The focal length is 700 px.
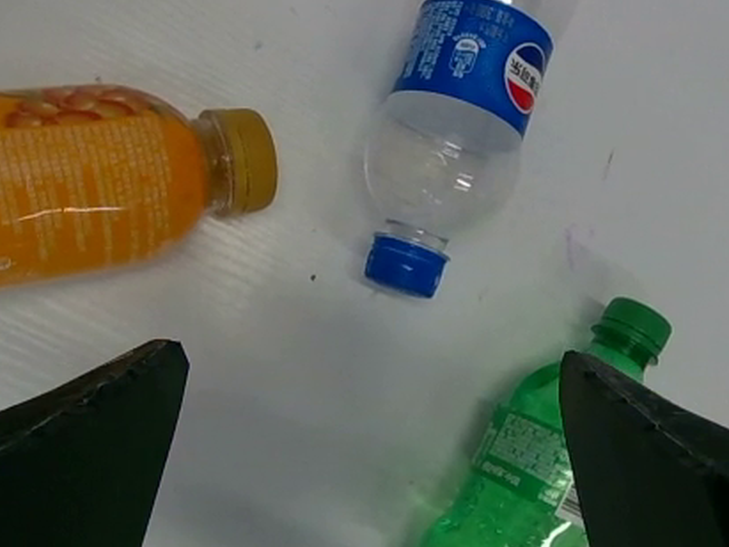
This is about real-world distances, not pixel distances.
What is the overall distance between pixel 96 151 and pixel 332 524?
0.599 ft

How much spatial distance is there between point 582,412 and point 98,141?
167mm

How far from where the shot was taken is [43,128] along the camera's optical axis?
0.702 ft

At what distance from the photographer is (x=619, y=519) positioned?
10.7 cm

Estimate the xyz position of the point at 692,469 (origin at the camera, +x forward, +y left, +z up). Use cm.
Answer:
(8.1, -3.9, -2.4)

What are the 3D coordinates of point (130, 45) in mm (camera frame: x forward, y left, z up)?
(280, 92, 90)

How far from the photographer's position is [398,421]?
0.310 metres

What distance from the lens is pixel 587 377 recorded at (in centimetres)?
12.5

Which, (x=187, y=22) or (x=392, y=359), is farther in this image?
(x=392, y=359)

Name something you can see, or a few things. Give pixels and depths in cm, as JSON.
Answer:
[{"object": "blue label", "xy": [472, 95], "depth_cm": 25.7}]

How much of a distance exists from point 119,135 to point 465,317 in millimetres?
168

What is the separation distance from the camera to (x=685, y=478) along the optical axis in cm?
8.3

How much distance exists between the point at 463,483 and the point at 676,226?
16.9 cm

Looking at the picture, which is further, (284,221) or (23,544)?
(284,221)

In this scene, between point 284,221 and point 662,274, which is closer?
point 284,221

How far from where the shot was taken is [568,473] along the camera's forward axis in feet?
0.879

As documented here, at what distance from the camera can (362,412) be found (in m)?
0.306

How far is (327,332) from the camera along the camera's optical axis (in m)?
0.301
